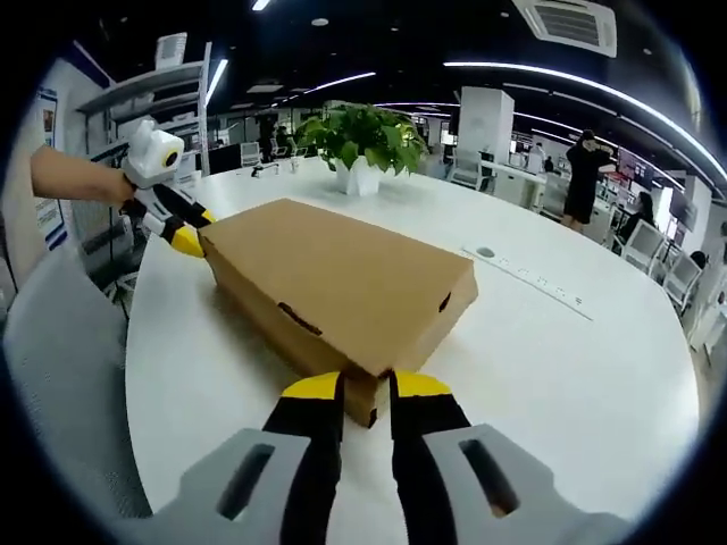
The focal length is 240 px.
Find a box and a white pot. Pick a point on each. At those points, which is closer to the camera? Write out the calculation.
Box: at (352, 298), depth ~ 15.6 cm
White pot: at (359, 181), depth ~ 69.2 cm
Compare the depths: 15.6 < 69.2
Answer: box
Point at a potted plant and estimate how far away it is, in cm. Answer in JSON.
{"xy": [365, 141], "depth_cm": 59.3}
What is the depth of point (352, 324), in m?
0.136
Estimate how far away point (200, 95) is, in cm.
138.8
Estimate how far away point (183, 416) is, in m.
0.138
